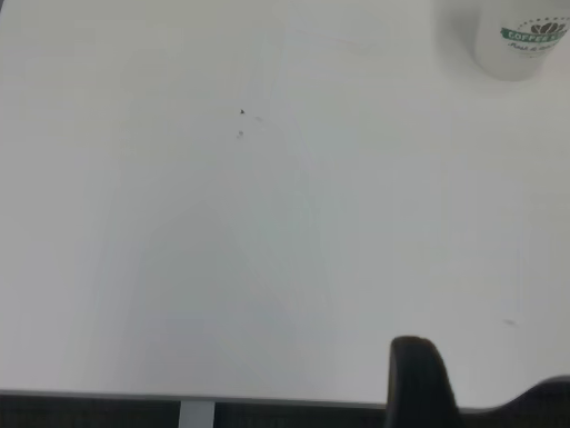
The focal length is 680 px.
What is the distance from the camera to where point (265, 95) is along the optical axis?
580 mm

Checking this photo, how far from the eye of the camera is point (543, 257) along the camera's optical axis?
51.6 cm

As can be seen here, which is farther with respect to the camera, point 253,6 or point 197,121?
point 253,6

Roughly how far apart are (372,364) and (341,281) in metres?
0.065

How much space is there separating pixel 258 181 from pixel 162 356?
156 millimetres

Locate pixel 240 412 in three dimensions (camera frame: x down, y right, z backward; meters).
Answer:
(0.371, -0.083, -1.262)

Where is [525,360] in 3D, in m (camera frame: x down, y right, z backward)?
(0.104, 0.169, -0.478)

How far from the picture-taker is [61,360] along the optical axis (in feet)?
1.546

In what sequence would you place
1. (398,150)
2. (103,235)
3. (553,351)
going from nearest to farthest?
(553,351) → (103,235) → (398,150)

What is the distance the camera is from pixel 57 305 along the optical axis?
49.0cm

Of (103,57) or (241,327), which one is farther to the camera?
(103,57)

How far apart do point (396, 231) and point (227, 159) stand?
5.78 inches

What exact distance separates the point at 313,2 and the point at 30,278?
1.133ft

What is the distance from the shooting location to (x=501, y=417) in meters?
1.268

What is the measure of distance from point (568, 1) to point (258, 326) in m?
0.328

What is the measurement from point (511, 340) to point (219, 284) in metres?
0.214

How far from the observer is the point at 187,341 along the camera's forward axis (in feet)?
1.572

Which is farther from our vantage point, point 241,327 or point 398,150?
point 398,150

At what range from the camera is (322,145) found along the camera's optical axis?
1.832ft

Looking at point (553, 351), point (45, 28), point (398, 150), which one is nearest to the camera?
point (553, 351)

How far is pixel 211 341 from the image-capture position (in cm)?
47.9

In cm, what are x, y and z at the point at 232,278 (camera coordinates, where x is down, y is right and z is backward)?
(4.8, -3.9, -50.2)

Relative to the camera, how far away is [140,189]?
0.535 m
